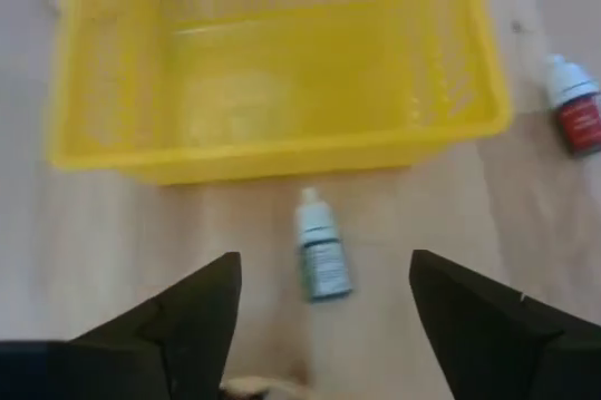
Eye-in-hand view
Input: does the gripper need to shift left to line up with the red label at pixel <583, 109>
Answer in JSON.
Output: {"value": false}
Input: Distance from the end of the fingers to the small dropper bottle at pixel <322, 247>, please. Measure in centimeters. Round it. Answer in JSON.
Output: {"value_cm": 5}
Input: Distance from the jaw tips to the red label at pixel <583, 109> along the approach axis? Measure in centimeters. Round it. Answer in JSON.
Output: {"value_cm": 6}
